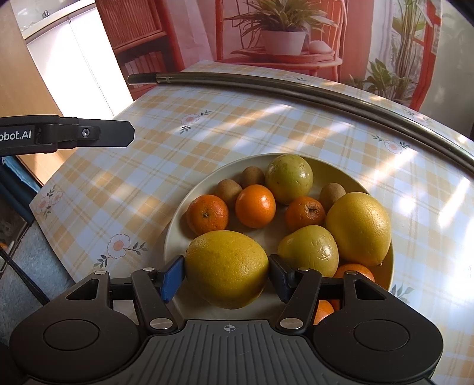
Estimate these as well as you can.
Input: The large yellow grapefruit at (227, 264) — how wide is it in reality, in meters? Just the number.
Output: 0.049
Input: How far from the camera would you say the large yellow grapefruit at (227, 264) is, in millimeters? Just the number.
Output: 117
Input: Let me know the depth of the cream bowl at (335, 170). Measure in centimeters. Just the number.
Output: 20.4
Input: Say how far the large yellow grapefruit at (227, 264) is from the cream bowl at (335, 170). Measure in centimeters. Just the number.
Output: 15.6
